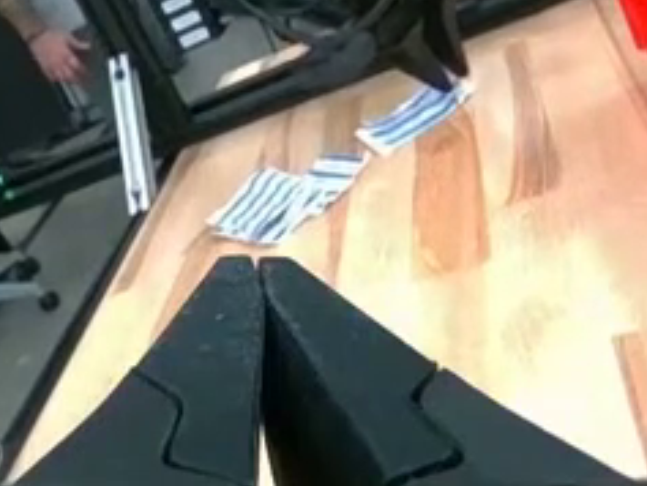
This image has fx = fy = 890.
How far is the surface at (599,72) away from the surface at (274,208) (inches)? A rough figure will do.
9 in
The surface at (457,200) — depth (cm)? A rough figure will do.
54 cm
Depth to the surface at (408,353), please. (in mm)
81 mm
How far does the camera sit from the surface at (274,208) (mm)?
627 mm
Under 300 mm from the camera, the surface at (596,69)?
Nope
